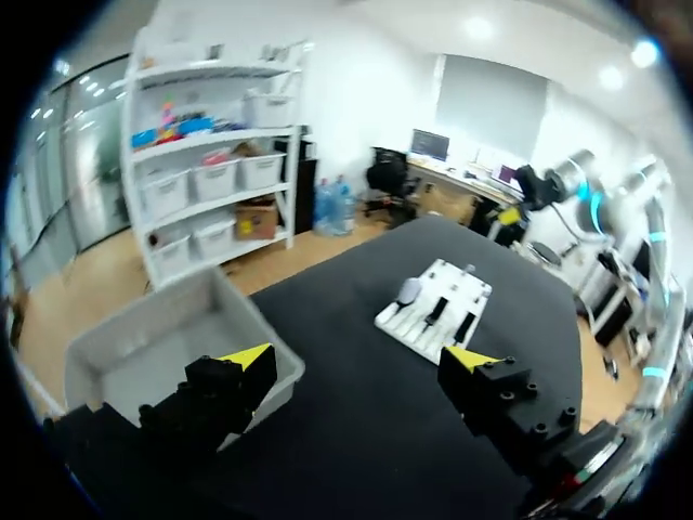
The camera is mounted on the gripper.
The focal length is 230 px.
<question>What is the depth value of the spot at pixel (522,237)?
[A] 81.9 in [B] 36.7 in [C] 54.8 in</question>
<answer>[A]</answer>
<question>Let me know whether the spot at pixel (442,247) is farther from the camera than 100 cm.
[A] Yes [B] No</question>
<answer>[B]</answer>
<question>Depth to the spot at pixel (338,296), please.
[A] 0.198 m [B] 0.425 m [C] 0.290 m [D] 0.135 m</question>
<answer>[B]</answer>
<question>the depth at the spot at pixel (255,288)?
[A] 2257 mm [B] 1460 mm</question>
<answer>[B]</answer>
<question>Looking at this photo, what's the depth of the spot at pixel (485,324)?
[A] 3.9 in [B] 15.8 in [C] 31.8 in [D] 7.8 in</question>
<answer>[B]</answer>
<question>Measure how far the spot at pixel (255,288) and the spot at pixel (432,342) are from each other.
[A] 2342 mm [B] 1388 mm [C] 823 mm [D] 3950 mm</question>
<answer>[B]</answer>
